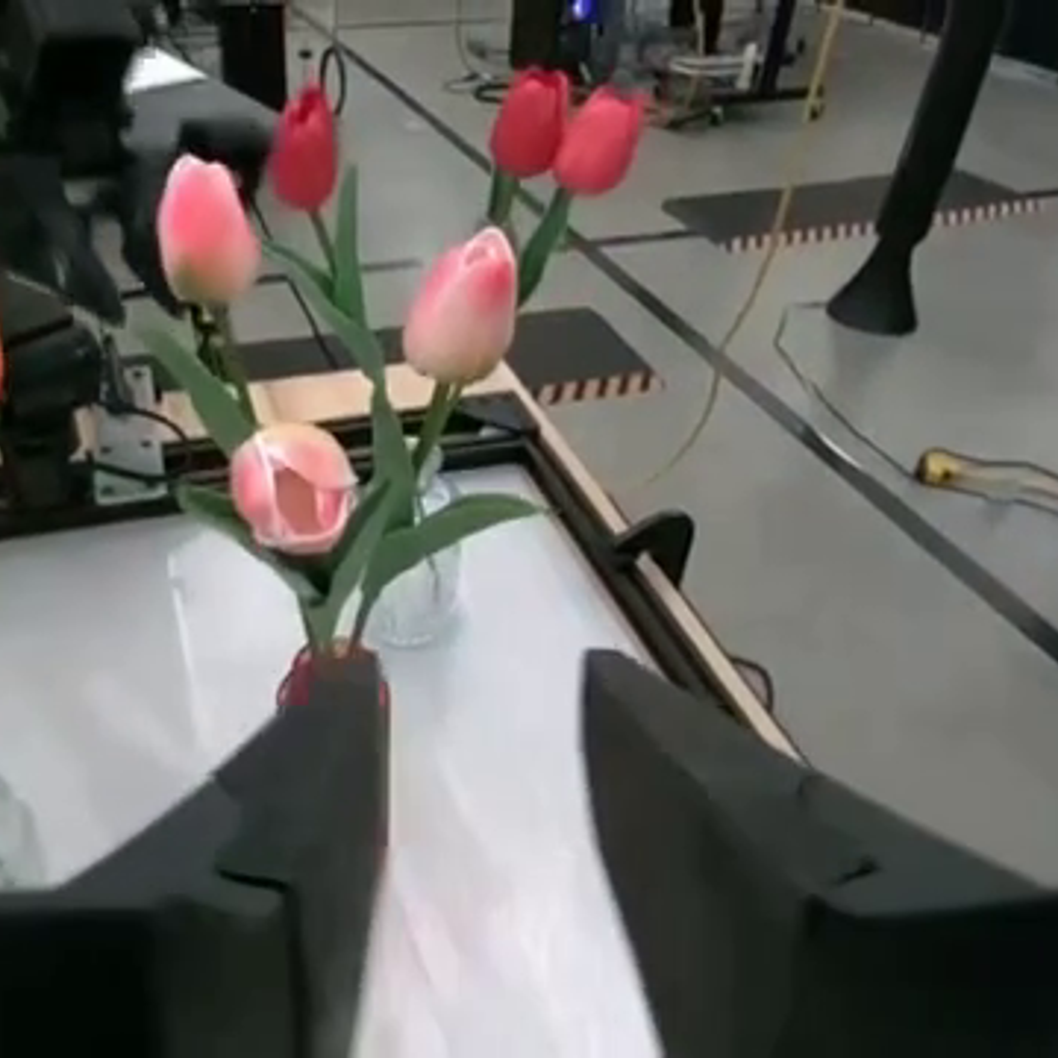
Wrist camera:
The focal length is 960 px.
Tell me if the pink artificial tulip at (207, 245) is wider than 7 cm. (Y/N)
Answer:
N.
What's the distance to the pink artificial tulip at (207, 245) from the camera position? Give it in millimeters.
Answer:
The pink artificial tulip at (207, 245) is at a depth of 283 mm.
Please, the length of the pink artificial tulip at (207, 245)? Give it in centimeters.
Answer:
Measured end to end, the pink artificial tulip at (207, 245) is approximately 4.1 cm.
